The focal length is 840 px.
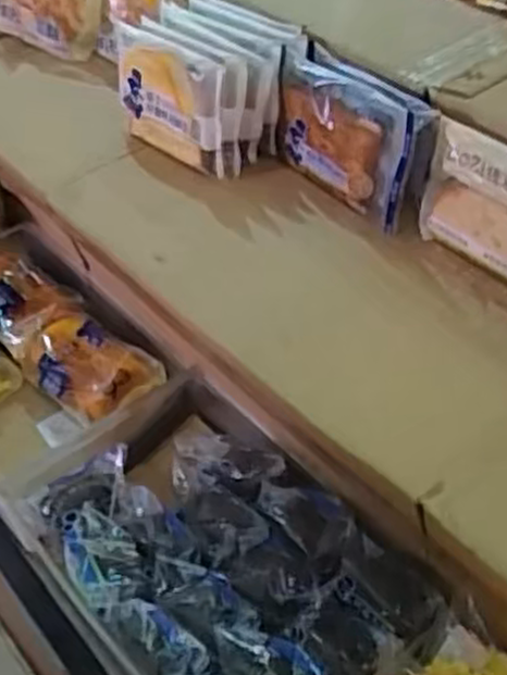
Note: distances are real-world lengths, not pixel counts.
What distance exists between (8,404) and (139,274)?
0.763 ft

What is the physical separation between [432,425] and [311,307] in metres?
0.142

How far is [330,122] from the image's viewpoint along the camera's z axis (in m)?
0.697

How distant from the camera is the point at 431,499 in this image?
507mm

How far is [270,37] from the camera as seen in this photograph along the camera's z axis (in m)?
0.735

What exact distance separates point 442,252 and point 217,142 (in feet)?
0.715

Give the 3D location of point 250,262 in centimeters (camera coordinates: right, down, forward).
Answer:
(-0.3, -6.0, 67.9)

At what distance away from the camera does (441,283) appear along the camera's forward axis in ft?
2.130

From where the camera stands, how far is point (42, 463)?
2.230 feet

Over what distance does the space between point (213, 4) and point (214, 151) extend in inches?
6.11

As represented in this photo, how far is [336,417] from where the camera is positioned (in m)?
0.568

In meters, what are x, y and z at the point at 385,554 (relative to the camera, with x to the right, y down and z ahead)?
(0.096, 0.159, 0.609)

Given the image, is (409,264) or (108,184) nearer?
(409,264)

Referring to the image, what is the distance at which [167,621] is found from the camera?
1.911 feet

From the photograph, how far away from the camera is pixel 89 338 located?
0.789 meters

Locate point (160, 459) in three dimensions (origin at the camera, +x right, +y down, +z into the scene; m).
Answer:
(-0.085, 0.112, 0.758)

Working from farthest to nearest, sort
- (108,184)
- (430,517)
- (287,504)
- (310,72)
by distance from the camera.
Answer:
1. (108,184)
2. (310,72)
3. (287,504)
4. (430,517)

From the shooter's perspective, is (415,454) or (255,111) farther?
(255,111)

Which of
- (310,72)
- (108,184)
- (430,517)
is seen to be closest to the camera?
(430,517)

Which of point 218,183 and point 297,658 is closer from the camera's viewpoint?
point 297,658

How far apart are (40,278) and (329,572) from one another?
17.76 inches

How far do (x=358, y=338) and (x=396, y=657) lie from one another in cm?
22.2

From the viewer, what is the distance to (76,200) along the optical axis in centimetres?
76.7
